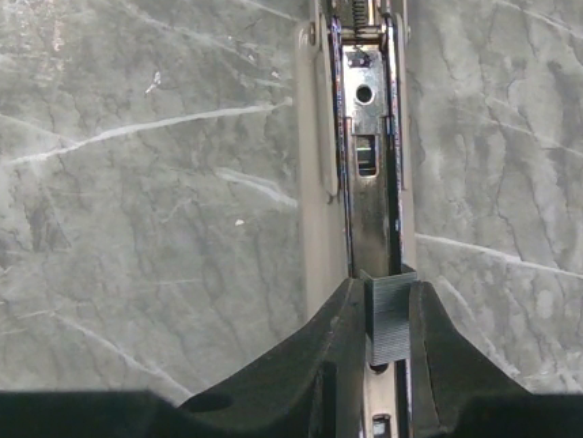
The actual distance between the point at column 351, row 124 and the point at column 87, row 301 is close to nine centimetres.
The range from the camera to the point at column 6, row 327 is nineteen centimetres.
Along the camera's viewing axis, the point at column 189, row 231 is eighteen centimetres out.
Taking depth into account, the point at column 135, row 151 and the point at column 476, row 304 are twelve centimetres apart.
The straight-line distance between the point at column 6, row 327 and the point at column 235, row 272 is six centimetres.
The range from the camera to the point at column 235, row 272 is nineteen centimetres.
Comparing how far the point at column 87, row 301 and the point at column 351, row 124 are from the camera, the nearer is the point at column 351, row 124.
